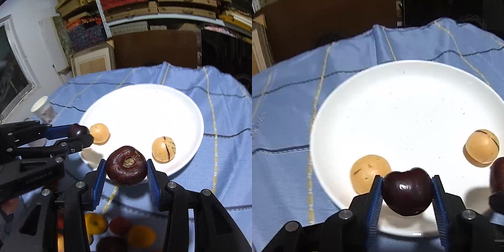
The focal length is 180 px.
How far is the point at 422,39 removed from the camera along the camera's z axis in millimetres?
396

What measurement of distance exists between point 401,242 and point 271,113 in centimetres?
30.7

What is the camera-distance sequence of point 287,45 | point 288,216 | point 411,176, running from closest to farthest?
point 411,176 → point 288,216 → point 287,45

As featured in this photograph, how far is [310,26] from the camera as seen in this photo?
94.4 centimetres

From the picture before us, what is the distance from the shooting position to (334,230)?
6.6 centimetres

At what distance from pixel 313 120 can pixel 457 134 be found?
0.215 meters

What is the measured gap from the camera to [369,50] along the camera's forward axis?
0.388 m

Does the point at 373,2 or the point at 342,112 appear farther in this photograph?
the point at 373,2

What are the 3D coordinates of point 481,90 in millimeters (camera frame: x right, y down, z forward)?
(152, -56, 233)

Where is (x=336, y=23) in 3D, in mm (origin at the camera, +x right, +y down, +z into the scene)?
(-283, -633, 977)

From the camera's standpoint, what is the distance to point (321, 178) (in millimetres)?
171

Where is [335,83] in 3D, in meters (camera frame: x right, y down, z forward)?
(-0.081, -0.079, 0.326)

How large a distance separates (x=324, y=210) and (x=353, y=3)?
111.4cm

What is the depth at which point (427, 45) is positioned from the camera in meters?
0.375

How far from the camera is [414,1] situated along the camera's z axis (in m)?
0.903

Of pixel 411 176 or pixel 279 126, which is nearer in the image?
pixel 411 176

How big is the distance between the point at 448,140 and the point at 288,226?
0.660ft

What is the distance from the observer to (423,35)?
0.409 meters

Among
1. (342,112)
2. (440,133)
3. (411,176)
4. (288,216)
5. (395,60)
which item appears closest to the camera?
(411,176)

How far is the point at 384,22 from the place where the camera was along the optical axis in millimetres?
1033

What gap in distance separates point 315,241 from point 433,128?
0.201m

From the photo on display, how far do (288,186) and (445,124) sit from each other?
0.741 ft
